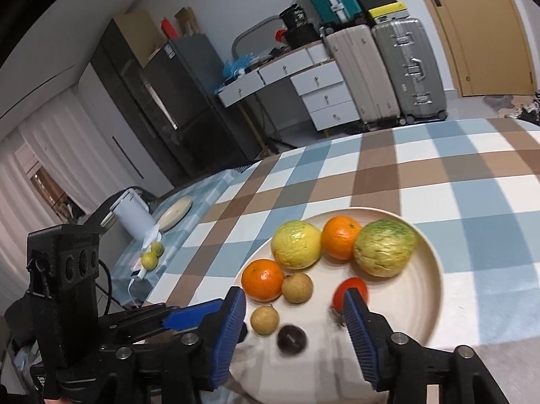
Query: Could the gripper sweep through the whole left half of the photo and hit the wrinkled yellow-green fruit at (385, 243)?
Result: No.
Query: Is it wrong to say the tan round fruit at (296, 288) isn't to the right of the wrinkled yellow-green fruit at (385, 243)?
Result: No.
